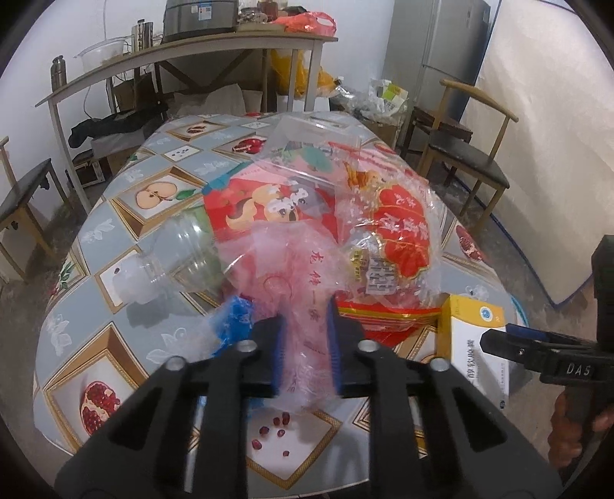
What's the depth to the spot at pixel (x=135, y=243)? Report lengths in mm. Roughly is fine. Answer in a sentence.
The distance from the camera to the spot at pixel (x=135, y=243) is 231 mm.
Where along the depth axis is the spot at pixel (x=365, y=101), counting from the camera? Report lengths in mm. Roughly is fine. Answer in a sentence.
The camera's distance to the spot at pixel (x=365, y=101) comes out to 1352 mm.
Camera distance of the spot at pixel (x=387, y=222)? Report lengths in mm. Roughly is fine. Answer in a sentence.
Looking through the camera, the spot at pixel (x=387, y=222) is about 171 mm away.
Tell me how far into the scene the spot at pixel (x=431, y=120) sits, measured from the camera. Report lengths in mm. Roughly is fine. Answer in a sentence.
The camera sees the spot at pixel (x=431, y=120) at a depth of 1122 mm.
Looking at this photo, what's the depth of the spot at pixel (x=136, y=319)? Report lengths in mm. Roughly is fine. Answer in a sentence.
The distance from the camera to the spot at pixel (x=136, y=319) is 171 mm.
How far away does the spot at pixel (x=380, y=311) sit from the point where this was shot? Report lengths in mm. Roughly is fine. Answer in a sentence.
From where the picture was taken, the spot at pixel (x=380, y=311) is about 162 mm away.
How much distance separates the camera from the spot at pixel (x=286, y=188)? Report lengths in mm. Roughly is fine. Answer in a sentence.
From the viewpoint of this photo, the spot at pixel (x=286, y=188) is 198 mm away.
